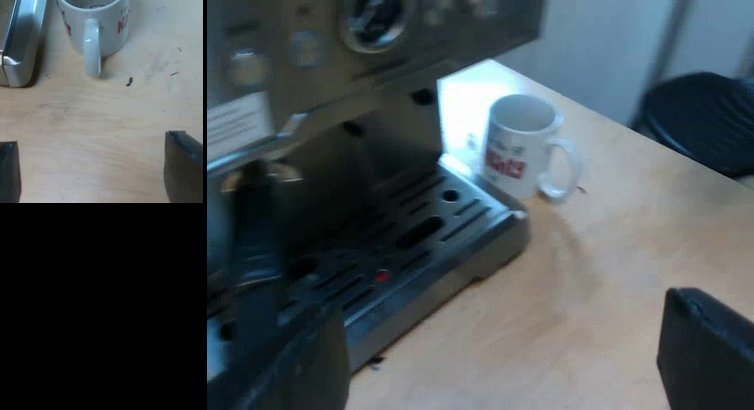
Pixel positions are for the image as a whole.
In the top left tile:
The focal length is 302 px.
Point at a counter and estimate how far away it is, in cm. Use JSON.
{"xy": [71, 114], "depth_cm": 36.3}
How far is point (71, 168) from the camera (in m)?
0.336
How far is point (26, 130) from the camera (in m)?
0.359
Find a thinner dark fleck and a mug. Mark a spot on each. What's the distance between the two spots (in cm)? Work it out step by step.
Thinner dark fleck: pixel (174, 73), depth ≈ 37.5 cm
Mug: pixel (91, 12), depth ≈ 31.1 cm
Gap in the image plane ≈ 11.9 cm
Depth gap = 37.5 − 31.1 = 6.4 cm
Total distance = √(gap in the image plane² + depth gap²) = √(11.9² + 6.4²) = 13.5 cm
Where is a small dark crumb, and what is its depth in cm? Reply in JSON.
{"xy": [129, 82], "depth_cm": 37.5}
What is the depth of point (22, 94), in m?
0.380
